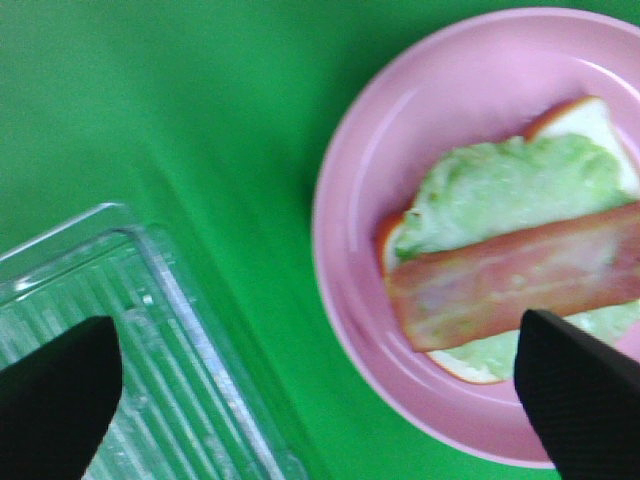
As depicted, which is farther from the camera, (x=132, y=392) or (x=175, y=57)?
(x=132, y=392)

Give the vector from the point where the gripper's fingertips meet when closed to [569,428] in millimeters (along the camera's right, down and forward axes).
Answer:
(51, 11, -20)

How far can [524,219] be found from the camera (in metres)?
0.228

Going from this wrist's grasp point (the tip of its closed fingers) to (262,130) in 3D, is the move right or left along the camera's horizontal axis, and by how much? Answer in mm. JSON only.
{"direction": "left", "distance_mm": 28}

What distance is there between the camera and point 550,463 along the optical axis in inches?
9.20

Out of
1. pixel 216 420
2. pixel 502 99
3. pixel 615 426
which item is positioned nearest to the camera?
pixel 615 426

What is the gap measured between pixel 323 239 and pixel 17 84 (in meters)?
0.171

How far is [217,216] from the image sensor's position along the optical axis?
0.256 meters

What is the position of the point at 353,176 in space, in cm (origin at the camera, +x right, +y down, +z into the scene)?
(1.7, -2.0, 23.8)

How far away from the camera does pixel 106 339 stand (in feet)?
0.368

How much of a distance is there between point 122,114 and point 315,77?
0.099 metres

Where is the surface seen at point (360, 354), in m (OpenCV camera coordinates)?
(0.020, 0.064, 0.232)

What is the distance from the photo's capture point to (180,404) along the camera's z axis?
26.9cm

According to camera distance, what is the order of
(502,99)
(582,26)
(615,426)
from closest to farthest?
1. (615,426)
2. (582,26)
3. (502,99)

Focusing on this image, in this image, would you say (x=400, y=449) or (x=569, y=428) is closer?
(x=569, y=428)

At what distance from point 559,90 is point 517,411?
0.521 ft

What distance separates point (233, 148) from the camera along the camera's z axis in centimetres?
25.2

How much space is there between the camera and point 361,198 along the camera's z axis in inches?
9.56

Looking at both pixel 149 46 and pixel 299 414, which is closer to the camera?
pixel 149 46

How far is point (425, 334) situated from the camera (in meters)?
0.234

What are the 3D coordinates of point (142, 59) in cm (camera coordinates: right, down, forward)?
(-8.7, -7.9, 24.6)

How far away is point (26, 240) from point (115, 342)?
0.573 ft

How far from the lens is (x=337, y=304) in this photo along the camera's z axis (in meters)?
0.231

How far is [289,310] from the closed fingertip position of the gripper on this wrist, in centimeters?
14.3

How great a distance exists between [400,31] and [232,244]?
136 mm

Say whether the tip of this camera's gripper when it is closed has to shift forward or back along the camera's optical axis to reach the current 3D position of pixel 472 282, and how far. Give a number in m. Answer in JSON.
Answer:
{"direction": "forward", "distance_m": 0.108}

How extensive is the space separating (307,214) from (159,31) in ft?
0.380
